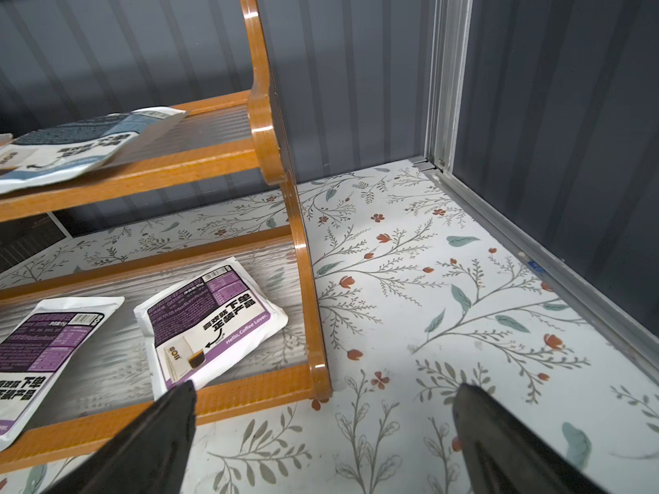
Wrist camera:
[request] Straight-line distance, the surface at column 80, row 456 to the purple bag located at column 210, row 329, in centimeters? A rough figure will do.
[reply] 11 cm
[request] Straight-line distance, the surface at column 113, row 305 to the surface at column 370, row 251, in centimeters? A rough figure will do.
[reply] 26 cm
[request] Straight-line distance, the surface at column 39, row 307 to the surface at column 421, row 127, in centimeters? A rough figure will do.
[reply] 55 cm
[request] Straight-line distance, the surface at column 214, row 256 to the surface at column 407, row 290, in centimeters? A rough figure will do.
[reply] 21 cm
[request] Compute the depth of the surface at column 39, row 307 in camera coordinates. (in centimeters) A rough figure will do.
[reply] 27 cm
[request] How far does the camera sit from the purple bag located at column 210, row 329, in centimeters? A rough figure will do.
[reply] 22 cm
[request] What's the depth of the surface at column 407, row 290 in this frame, in centimeters? A rough figure will do.
[reply] 26 cm
